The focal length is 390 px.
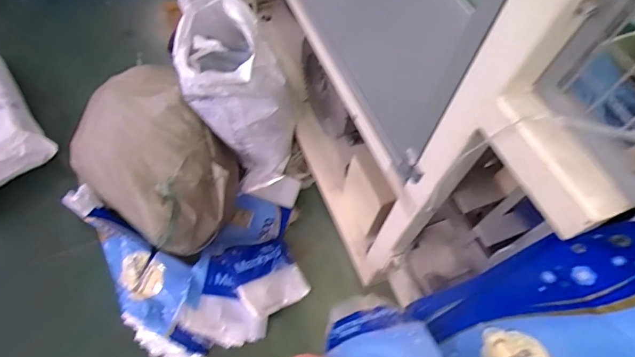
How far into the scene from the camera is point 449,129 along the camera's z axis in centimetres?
59.2

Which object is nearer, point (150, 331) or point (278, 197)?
point (150, 331)

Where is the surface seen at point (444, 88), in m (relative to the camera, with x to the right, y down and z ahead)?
(0.184, -0.132, 0.577)

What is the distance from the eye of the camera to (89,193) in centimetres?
147.2

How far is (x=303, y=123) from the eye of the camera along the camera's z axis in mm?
1500

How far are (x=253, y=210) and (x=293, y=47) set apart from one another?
0.874 metres

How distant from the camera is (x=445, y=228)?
983 mm

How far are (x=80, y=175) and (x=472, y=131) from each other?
150.6cm

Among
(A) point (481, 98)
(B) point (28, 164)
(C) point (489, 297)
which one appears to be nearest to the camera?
(A) point (481, 98)

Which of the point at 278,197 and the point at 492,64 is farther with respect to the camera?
the point at 278,197

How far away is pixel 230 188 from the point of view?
4.518 ft

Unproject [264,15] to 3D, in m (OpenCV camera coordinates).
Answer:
(-0.249, -0.758, 1.792)

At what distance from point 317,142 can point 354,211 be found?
0.326 metres

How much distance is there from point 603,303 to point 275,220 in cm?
111.3

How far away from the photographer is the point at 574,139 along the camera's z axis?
463mm

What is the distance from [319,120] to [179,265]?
0.721 meters

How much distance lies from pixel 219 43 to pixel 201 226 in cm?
59.5

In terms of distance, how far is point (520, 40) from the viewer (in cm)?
41.5

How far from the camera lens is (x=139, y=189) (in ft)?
4.359

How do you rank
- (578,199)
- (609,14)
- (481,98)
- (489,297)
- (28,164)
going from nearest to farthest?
1. (609,14)
2. (578,199)
3. (481,98)
4. (489,297)
5. (28,164)

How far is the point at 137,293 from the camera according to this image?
4.322 feet

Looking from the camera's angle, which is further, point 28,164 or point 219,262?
point 28,164

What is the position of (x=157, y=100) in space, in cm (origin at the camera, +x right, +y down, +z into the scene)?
(-55.5, -27.0, 131.6)
